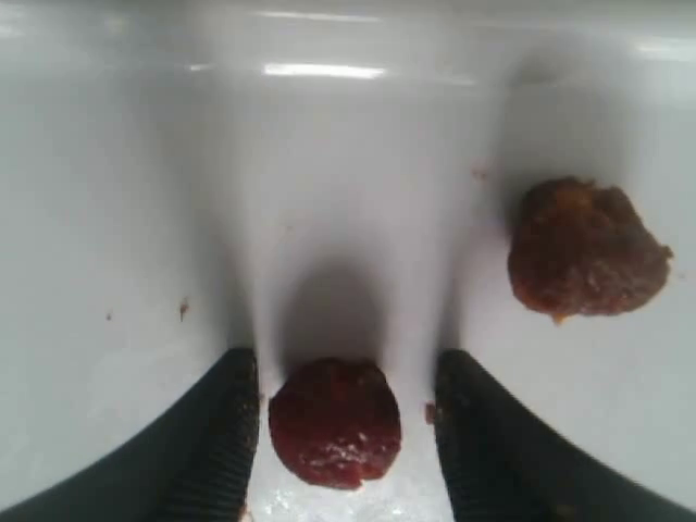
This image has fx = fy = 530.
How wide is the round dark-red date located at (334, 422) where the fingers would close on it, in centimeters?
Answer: 2.6 centimeters
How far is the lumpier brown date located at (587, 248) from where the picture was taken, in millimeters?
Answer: 96 millimeters
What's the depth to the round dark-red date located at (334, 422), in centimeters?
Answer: 10.2 centimeters
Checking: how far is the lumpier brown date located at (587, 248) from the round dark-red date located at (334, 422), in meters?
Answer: 0.056 meters
